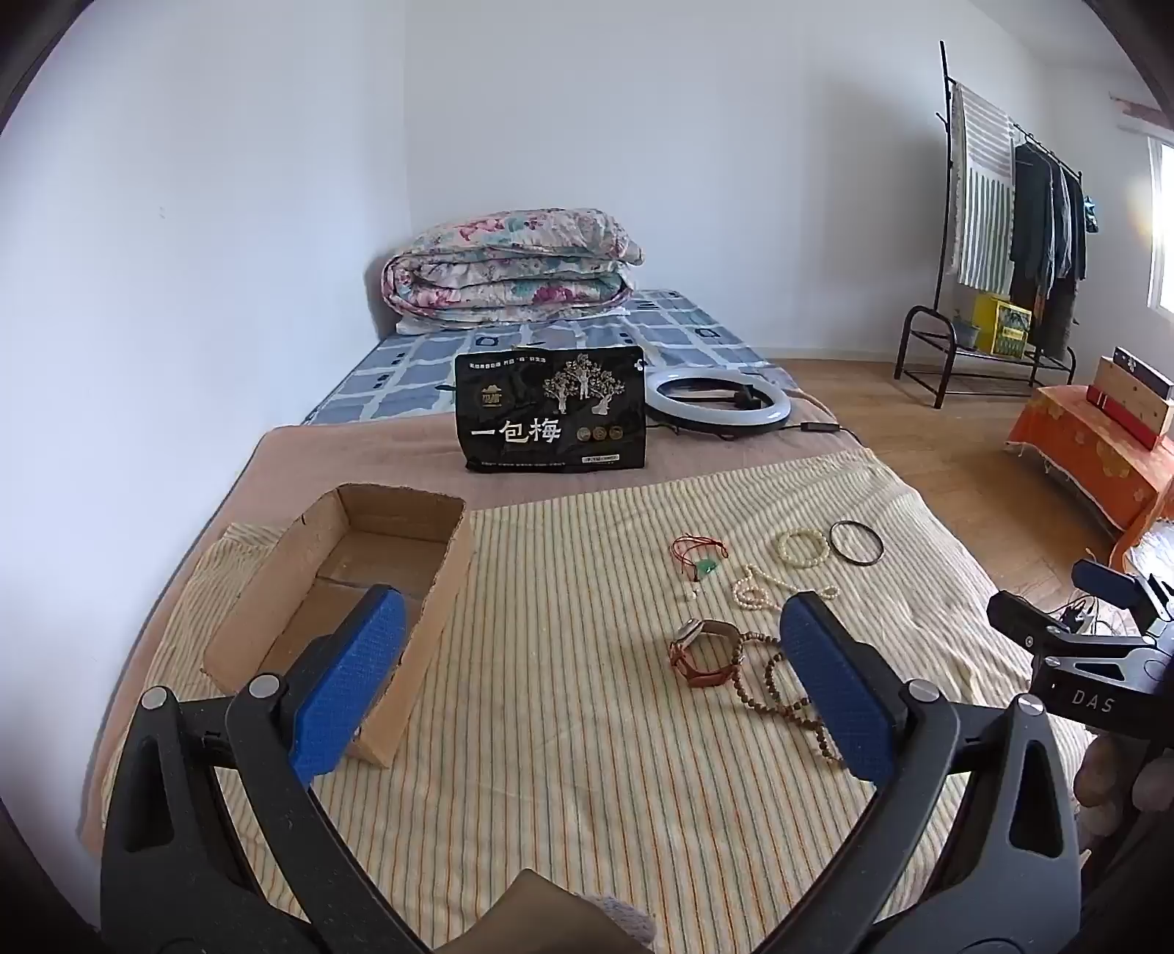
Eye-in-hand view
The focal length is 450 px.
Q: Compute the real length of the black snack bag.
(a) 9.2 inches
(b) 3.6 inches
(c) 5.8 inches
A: (a) 9.2 inches
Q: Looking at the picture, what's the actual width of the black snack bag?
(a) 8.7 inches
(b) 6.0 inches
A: (b) 6.0 inches
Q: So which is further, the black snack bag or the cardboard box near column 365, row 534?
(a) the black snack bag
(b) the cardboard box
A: (a) the black snack bag
